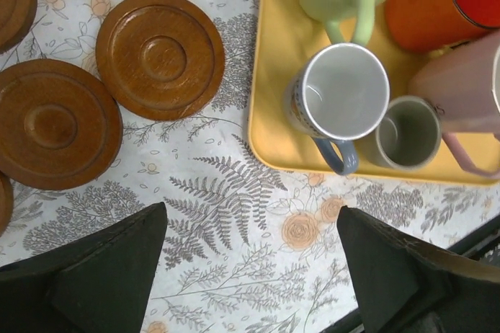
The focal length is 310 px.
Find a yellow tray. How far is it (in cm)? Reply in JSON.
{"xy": [291, 36], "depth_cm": 29.7}
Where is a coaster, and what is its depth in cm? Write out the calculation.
Pixel: (160, 50)
Edges: (96, 60), (224, 60)
Size in pixels = 224 - 96 = 128 px
Physical size: about 10.8 cm
Depth = focal length * physical size / size in pixels = 310 * 10.8 / 128 = 26.2 cm
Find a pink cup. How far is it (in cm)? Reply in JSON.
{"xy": [490, 86], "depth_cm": 21.7}
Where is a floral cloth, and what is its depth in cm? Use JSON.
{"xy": [253, 286], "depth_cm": 31.7}
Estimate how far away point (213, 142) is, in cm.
29.5
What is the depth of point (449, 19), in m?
0.247
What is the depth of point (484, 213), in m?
0.365
